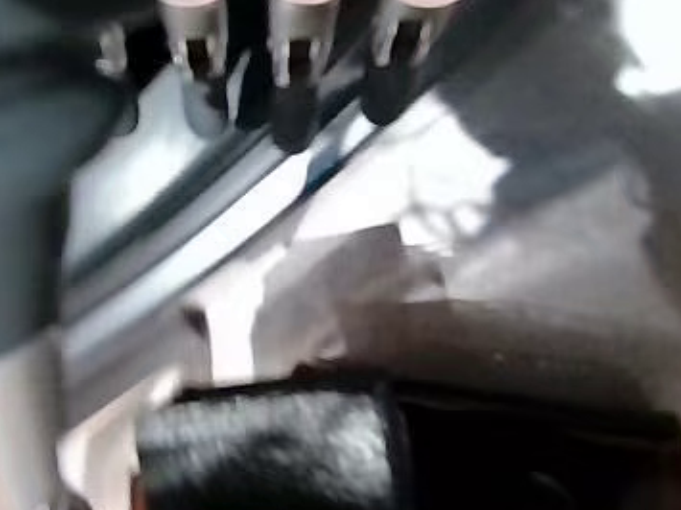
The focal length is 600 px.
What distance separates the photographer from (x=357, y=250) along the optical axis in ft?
2.041

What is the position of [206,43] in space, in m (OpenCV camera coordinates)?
(-0.036, -0.057, 0.163)

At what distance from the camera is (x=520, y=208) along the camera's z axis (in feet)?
1.883

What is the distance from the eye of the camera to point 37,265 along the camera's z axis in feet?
0.219

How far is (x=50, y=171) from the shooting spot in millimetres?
60

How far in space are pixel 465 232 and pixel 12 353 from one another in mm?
545

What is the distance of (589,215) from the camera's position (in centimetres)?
56.2

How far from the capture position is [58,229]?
0.068 metres

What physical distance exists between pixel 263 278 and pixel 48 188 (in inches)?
23.60

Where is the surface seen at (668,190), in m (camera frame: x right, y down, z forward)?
(0.251, -0.049, 0.544)

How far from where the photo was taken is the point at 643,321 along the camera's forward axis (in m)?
0.573

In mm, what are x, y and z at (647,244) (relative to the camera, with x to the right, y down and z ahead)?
(243, -7, 558)

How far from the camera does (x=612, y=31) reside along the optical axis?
522 millimetres

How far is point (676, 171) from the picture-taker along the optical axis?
1.770 ft
